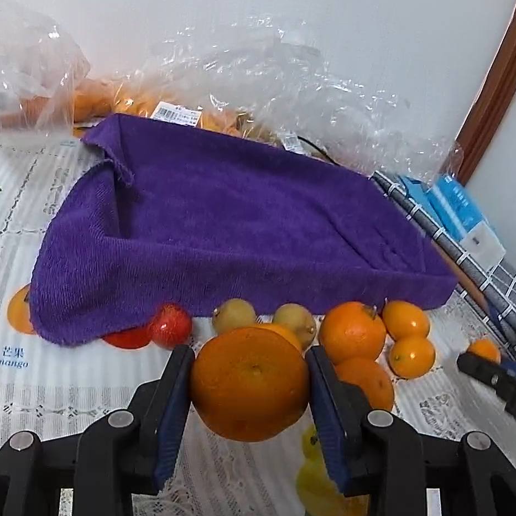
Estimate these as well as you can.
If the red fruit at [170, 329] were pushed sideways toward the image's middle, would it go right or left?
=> right
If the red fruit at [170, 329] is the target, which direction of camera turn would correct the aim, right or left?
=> left
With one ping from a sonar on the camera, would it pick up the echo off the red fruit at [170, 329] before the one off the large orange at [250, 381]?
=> no
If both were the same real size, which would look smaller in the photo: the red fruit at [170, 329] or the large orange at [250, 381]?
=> the red fruit
